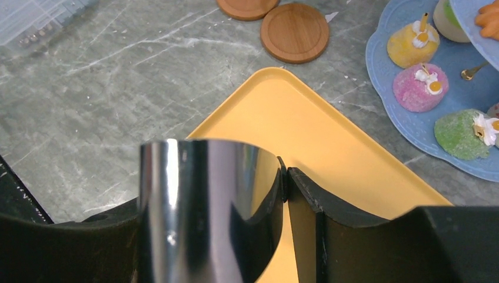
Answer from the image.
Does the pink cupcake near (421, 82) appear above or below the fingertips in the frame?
above

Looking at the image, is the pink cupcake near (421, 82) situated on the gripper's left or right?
right

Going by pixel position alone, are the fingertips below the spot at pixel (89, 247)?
no

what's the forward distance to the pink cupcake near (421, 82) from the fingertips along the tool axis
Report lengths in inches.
roughly 5.8 inches

